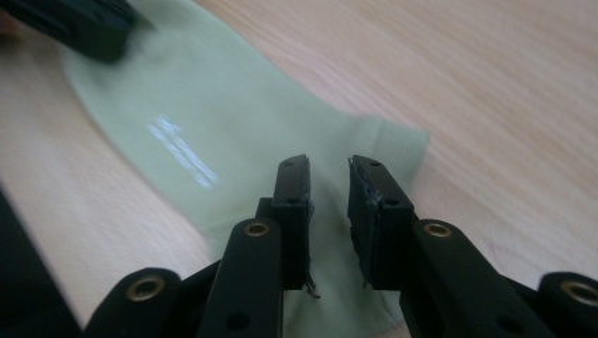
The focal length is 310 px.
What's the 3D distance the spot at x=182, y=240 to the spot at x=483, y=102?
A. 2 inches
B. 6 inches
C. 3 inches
B.

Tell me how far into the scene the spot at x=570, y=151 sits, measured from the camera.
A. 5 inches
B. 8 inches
A.

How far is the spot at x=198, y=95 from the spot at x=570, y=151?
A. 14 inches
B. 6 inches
B.

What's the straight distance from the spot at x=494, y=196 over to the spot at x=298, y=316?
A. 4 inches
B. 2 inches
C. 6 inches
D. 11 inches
A.

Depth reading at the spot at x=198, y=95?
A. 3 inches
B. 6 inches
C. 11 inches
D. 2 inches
B.

